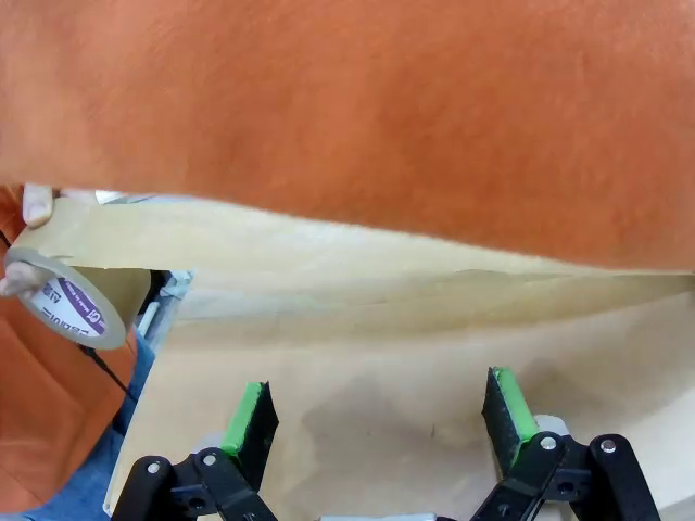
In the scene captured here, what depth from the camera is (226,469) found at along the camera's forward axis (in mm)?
88

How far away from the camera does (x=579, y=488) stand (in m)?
0.08

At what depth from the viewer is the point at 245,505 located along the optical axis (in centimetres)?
7.9

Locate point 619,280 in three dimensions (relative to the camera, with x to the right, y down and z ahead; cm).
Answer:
(17.8, 0.7, 20.6)

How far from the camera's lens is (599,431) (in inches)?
5.43

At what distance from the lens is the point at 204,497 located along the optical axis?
85 mm

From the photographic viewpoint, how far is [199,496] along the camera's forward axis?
3.34 inches

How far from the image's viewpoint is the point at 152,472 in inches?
3.31

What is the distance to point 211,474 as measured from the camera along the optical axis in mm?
86
